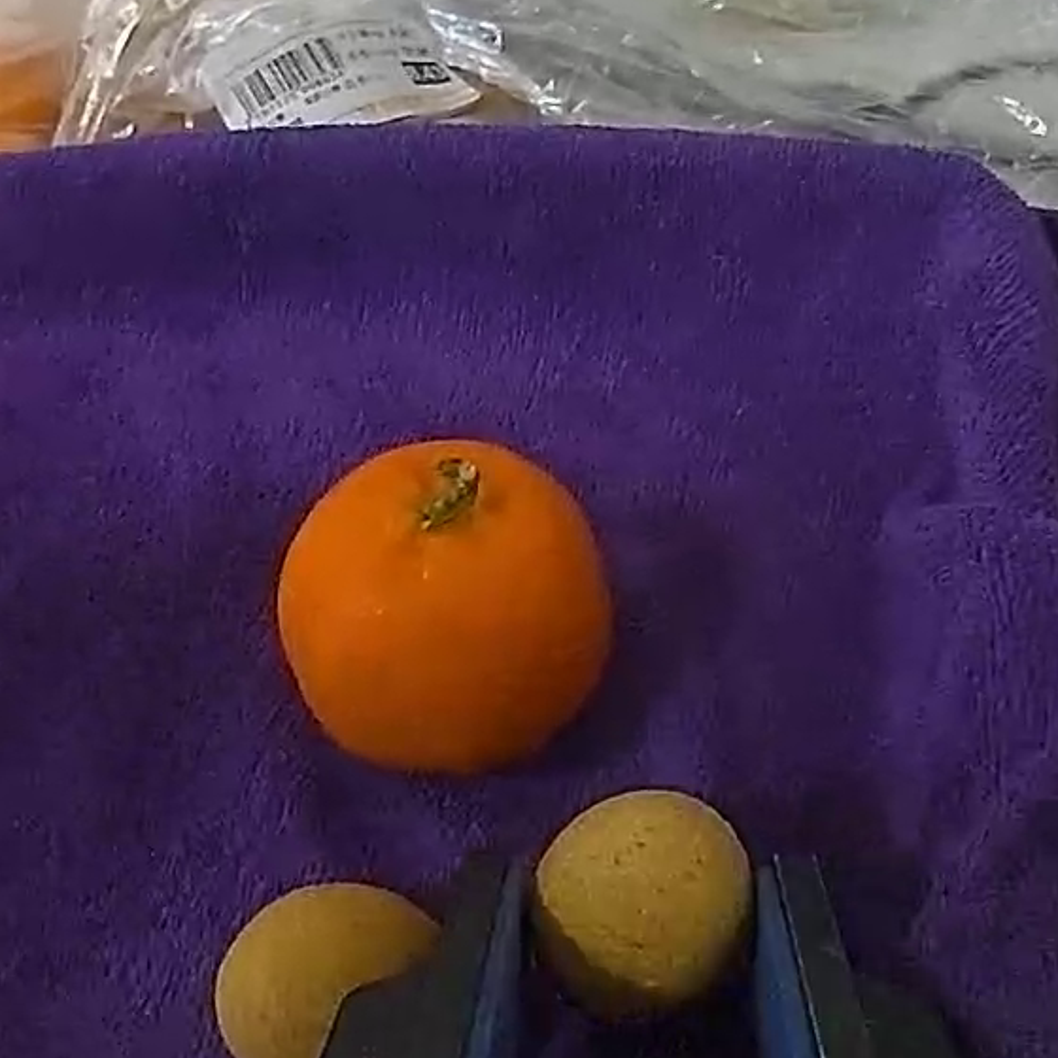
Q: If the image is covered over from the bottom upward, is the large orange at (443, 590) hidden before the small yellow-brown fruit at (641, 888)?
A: no
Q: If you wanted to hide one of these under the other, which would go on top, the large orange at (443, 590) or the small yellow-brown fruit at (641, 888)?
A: the large orange
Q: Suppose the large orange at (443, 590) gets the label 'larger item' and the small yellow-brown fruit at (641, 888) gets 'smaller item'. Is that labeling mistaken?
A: no
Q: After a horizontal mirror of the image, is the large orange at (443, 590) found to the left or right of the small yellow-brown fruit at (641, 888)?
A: right
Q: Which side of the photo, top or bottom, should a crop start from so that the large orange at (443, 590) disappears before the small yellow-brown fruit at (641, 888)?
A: top
